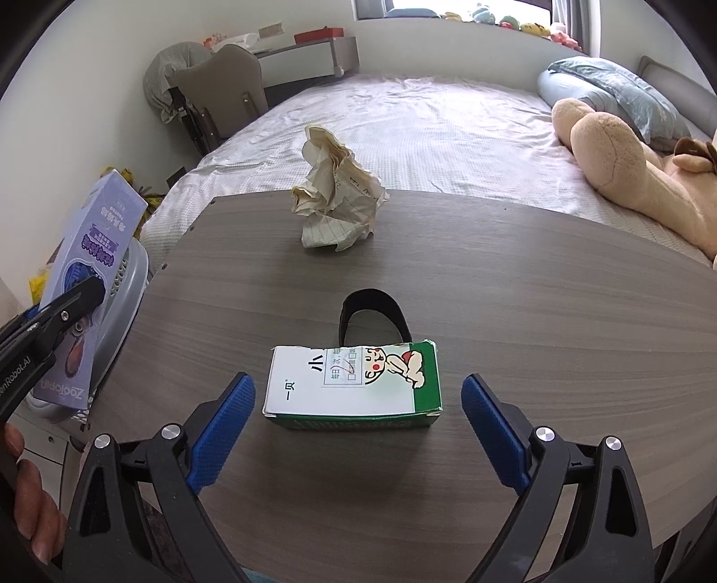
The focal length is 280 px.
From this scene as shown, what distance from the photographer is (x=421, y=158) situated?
1.531 feet

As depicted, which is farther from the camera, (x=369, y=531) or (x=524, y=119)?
(x=524, y=119)

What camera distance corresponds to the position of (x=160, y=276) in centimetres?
22.6

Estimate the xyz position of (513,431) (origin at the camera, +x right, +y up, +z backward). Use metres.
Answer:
(0.049, -0.041, -0.070)

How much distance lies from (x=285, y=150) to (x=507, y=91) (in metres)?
1.230

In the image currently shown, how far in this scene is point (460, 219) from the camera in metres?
0.216

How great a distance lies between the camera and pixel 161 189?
47.98 inches

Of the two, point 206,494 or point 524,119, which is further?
point 524,119

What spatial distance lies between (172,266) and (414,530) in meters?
0.293

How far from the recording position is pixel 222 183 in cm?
51.5

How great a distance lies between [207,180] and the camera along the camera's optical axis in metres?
0.535

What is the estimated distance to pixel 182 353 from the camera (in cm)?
17.1

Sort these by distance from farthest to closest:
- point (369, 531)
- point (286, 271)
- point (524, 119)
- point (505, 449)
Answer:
point (524, 119), point (286, 271), point (369, 531), point (505, 449)

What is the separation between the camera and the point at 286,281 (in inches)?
7.78

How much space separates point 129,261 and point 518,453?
340mm

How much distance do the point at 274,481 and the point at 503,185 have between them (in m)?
0.509

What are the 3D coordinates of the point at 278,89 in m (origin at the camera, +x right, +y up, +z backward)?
(-0.419, 1.103, -1.086)

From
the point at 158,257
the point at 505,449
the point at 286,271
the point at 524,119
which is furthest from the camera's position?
the point at 524,119

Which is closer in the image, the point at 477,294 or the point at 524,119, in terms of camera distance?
the point at 477,294

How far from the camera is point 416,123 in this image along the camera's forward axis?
1.958ft

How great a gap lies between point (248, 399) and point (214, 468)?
39mm

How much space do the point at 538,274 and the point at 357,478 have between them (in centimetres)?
18.2

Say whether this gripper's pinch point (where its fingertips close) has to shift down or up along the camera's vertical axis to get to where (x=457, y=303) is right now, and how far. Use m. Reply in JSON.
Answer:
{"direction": "up", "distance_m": 0.034}

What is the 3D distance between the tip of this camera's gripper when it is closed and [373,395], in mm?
17

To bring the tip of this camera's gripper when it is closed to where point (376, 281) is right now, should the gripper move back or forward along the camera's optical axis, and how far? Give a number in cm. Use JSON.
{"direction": "forward", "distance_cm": 5.8}

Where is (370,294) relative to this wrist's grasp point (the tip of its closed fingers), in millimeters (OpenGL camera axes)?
(6, 40, -41)

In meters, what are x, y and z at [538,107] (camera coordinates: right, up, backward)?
(0.783, 0.839, -0.784)
